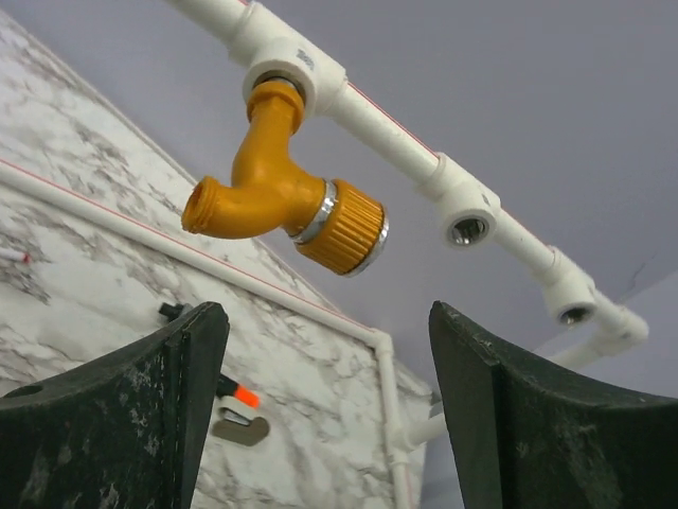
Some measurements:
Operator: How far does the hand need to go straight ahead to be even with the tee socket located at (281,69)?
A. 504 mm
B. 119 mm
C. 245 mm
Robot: B. 119 mm
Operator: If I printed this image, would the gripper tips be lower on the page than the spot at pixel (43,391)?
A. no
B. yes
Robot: A. no
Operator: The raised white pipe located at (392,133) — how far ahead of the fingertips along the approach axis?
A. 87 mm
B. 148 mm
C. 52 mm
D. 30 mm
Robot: B. 148 mm
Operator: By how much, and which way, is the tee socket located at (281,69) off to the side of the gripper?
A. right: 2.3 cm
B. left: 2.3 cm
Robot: B. left: 2.3 cm
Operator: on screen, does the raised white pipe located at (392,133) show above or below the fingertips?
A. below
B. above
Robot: B. above
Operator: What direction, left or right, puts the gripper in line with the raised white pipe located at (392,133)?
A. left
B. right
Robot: B. right
